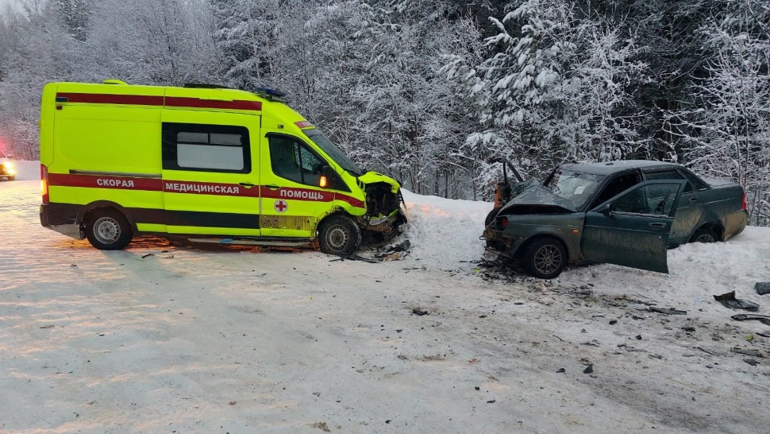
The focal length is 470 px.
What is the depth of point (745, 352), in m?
4.906
